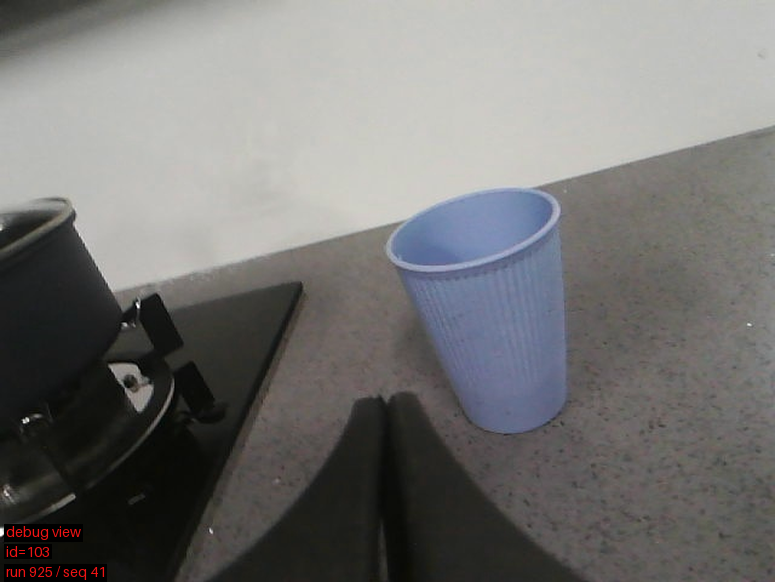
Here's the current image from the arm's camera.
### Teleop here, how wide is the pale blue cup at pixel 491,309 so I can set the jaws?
2.6 inches

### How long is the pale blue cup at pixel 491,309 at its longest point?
4.7 inches

